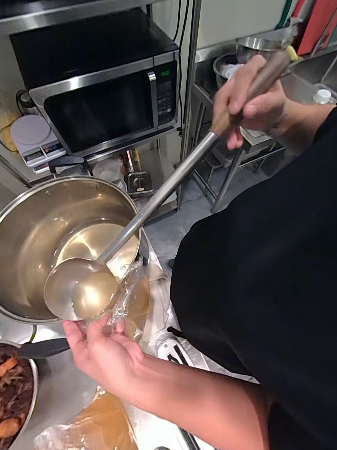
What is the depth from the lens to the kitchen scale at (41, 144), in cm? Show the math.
Edges: (21, 116), (47, 162)
True span parallel to the image plane ≈ 20.9 cm
Span in the image = √((47 - 21)² + (162 - 116)²) = 53 px
Focal length ≈ 180 px
Distance = focal length × true span / span in the image = 180 × 20.9 / 53 = 71.0 cm
